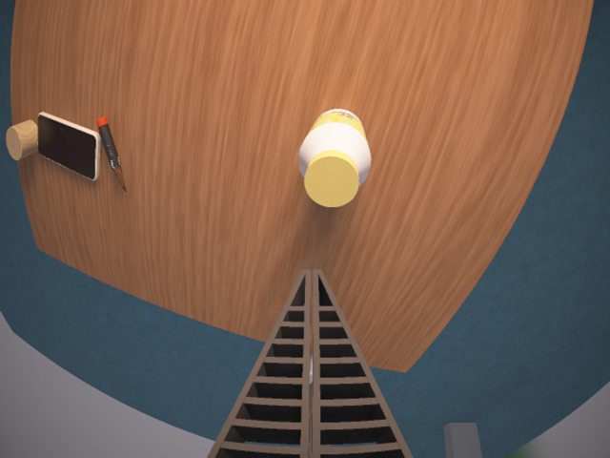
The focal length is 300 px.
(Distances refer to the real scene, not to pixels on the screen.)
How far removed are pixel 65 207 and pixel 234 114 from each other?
1.105 ft

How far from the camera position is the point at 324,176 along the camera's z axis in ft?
0.522

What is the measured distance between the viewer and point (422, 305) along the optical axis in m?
0.362

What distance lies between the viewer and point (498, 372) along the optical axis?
6.129 feet

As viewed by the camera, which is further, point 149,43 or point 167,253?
point 167,253

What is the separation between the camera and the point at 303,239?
33.4 cm

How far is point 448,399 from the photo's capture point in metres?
2.107

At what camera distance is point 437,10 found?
0.196 metres

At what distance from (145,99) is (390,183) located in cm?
27.8

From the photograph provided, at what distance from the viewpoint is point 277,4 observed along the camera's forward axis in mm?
213

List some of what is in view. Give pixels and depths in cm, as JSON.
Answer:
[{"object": "bottle", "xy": [333, 165], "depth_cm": 15.5}, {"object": "marker", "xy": [111, 149], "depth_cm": 29.4}, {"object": "cylinder", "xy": [22, 139], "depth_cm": 27.4}, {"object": "phone", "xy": [69, 145], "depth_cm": 30.1}]

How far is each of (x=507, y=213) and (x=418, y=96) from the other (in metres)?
0.166

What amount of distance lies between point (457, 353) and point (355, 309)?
1.885 meters

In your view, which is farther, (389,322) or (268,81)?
(389,322)

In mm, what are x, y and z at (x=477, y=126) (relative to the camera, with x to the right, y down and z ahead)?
(168, -99, 243)

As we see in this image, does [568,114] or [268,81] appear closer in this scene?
[268,81]

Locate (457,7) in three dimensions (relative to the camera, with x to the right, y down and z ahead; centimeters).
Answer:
(13.6, -19.9, 19.0)

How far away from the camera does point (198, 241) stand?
0.357m
